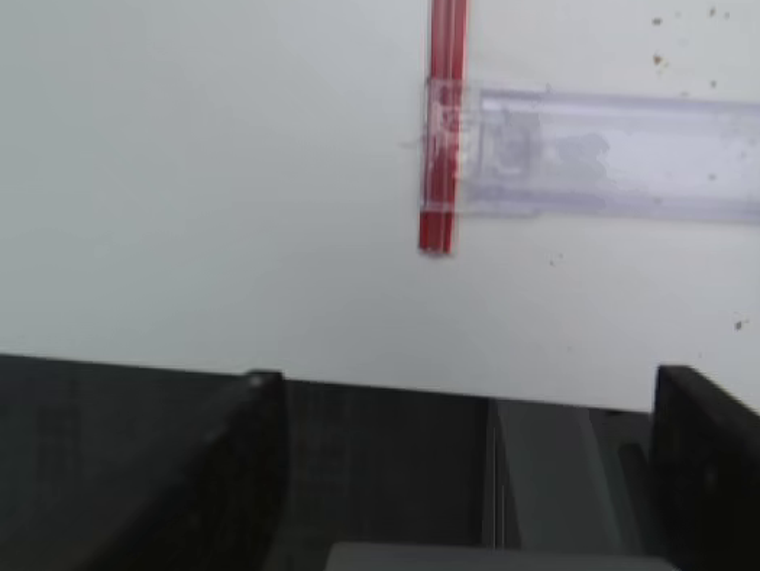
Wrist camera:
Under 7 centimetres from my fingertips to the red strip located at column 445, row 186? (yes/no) No.
